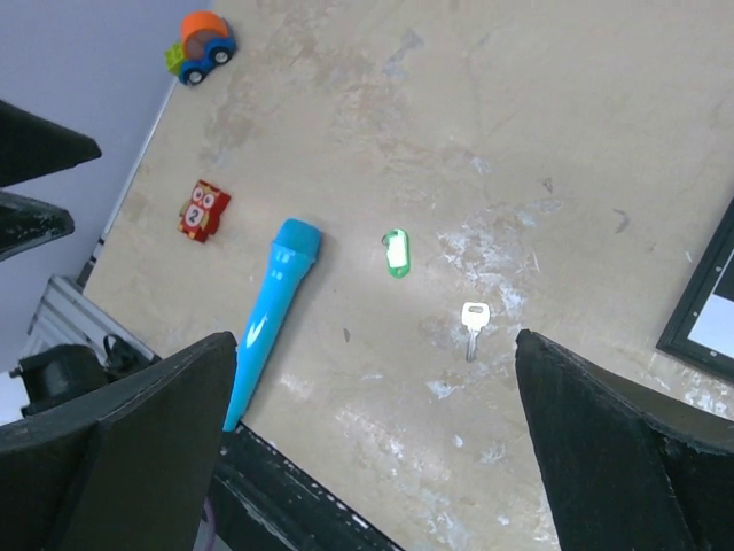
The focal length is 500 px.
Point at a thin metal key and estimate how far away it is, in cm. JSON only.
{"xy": [476, 315], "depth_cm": 44.8}
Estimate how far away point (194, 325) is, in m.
0.608
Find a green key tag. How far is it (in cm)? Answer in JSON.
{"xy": [396, 240], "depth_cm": 49.8}
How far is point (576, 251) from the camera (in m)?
0.419
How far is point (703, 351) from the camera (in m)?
0.347
